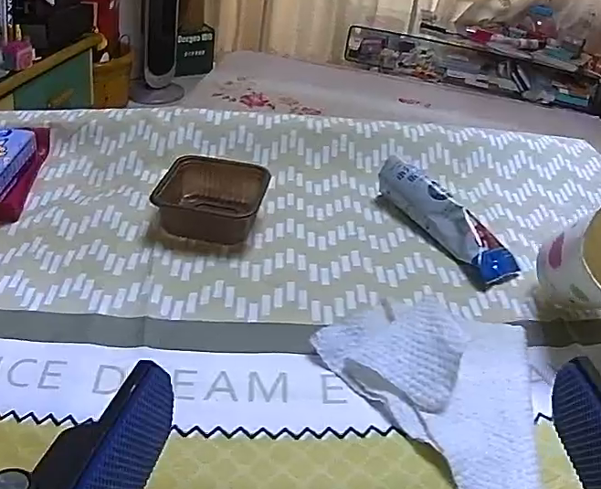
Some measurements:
Between the crumpled white paper towel at column 453, row 400 and the red book at column 8, row 202, the lens is nearest to the crumpled white paper towel.
The estimated depth of the blue-white wrapper tube at column 444, row 217 from the camera is 377 mm.
In this image, the depth of the brown plastic tray at column 211, row 199 is roughly 365 mm.
The straight-line distance between the blue-white wrapper tube at column 444, row 217 and the red book at column 8, row 202 is 302 mm.
As for pixel column 438, row 15 and pixel column 499, row 400, the farther away is pixel column 438, row 15.
Of pixel column 550, row 85 and pixel column 392, row 396, the one farther from the camera is pixel column 550, row 85.
In this image, the depth of pixel column 157, row 132 is roughly 440 mm.
The distance of the brown plastic tray at column 211, row 199 from the crumpled white paper towel at column 453, row 400 is about 198 mm.
